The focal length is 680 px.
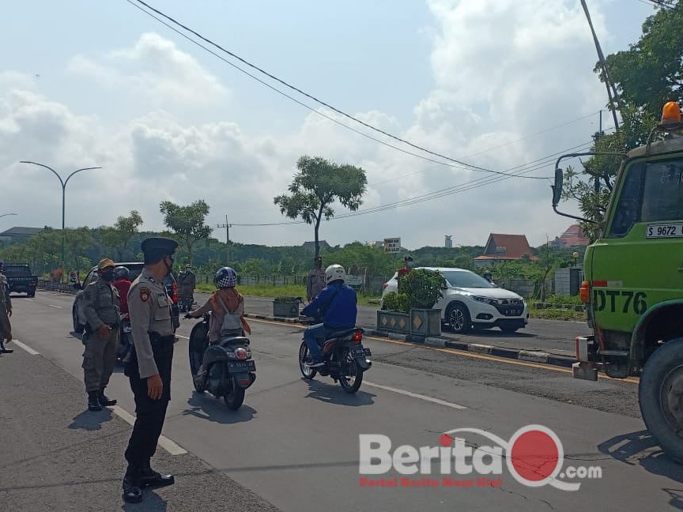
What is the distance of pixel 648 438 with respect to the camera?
6.23m

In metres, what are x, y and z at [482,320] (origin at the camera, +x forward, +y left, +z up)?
(15.56, -3.27, -1.49)

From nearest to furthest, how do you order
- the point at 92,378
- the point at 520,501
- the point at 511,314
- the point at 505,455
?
1. the point at 520,501
2. the point at 505,455
3. the point at 92,378
4. the point at 511,314

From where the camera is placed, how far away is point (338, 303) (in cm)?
887

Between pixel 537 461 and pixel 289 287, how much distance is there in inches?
1890

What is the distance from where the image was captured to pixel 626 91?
19.6m

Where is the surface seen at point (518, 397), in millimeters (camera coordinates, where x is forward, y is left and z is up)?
(8172, -2156, -1732)

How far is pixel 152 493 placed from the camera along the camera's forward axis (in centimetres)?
507

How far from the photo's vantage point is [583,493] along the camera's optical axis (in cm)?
485

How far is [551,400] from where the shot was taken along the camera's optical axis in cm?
802

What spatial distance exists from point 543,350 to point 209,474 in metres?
8.23

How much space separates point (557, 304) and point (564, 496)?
2356 cm

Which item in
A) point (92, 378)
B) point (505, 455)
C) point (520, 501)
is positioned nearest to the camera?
point (520, 501)

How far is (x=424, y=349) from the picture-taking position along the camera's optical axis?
13.1 m

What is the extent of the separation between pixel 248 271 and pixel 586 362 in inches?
2344

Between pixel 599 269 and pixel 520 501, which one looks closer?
pixel 520 501

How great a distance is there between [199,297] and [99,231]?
94.8 feet

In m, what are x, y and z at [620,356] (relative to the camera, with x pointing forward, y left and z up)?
(6.12, -2.57, -0.93)

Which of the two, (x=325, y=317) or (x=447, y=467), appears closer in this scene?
(x=447, y=467)

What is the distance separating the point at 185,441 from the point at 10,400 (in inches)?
142

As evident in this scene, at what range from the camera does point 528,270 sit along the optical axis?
4594 centimetres

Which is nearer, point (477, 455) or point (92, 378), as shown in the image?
point (477, 455)

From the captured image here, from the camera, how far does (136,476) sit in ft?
16.3
